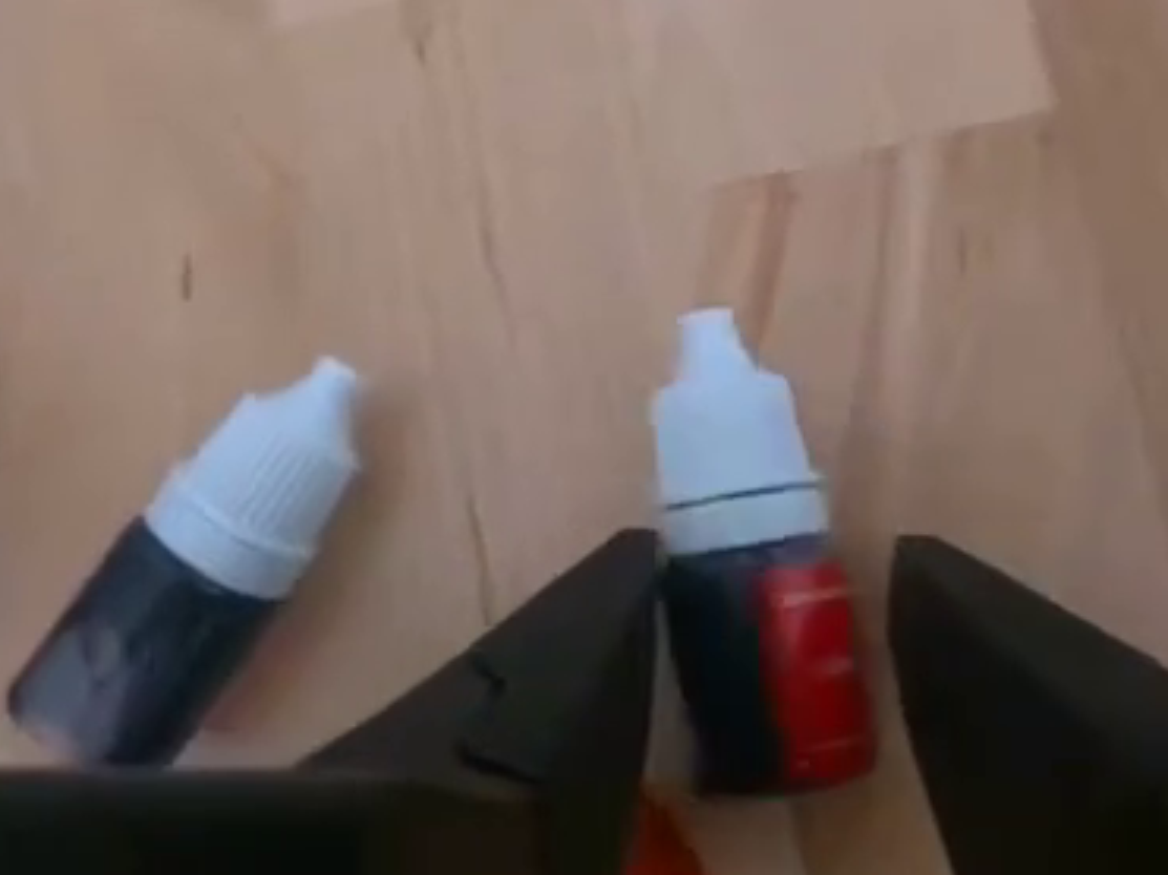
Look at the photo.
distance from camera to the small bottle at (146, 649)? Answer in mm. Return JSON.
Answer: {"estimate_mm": 102}
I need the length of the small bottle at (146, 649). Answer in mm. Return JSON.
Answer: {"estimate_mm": 47}
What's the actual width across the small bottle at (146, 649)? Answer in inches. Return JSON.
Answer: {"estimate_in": 0.6}
